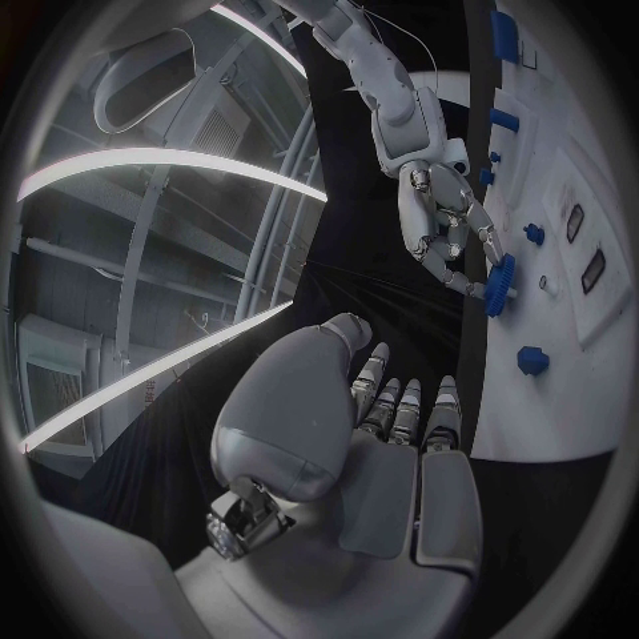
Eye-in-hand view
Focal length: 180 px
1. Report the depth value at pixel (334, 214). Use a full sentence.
From the lens, pixel (334, 214) is about 164 centimetres away.
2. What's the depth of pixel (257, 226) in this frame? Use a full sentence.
Seen from the camera, pixel (257, 226) lies at a depth of 257 centimetres.
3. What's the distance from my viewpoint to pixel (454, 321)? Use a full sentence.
The scene depth at pixel (454, 321) is 95 centimetres.
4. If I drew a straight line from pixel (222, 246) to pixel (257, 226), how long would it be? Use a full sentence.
In the real scene, pixel (222, 246) and pixel (257, 226) are separated by 62 centimetres, point to point.
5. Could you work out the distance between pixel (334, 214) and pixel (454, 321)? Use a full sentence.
From pixel (334, 214) to pixel (454, 321) it is 127 centimetres.
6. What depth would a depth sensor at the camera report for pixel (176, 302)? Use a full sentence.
The camera is separated from pixel (176, 302) by 189 centimetres.
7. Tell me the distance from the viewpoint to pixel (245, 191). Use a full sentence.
The camera is separated from pixel (245, 191) by 222 centimetres.
